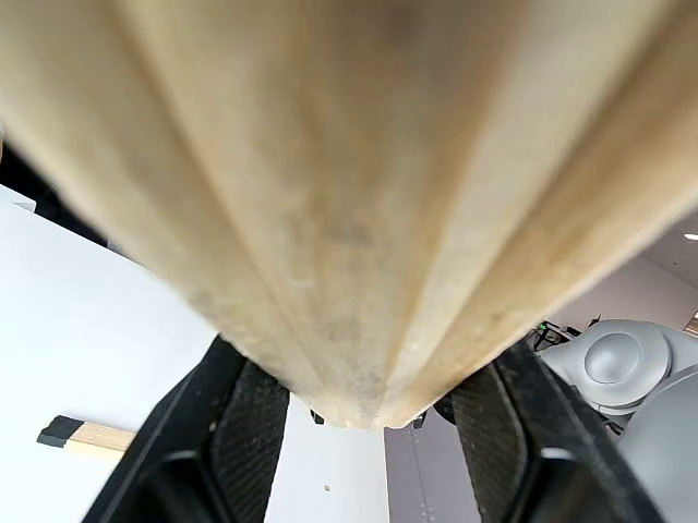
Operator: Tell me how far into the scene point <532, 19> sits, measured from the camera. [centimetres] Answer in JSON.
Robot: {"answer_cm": 3.0}
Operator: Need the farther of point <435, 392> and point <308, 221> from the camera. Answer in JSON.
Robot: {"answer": "point <435, 392>"}
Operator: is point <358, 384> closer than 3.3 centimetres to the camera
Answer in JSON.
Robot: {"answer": false}
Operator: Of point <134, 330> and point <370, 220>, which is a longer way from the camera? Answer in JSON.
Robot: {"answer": "point <134, 330>"}
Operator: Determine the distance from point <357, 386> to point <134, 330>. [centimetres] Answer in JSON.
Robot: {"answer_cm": 49.0}
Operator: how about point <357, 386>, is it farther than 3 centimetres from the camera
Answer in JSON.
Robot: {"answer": true}
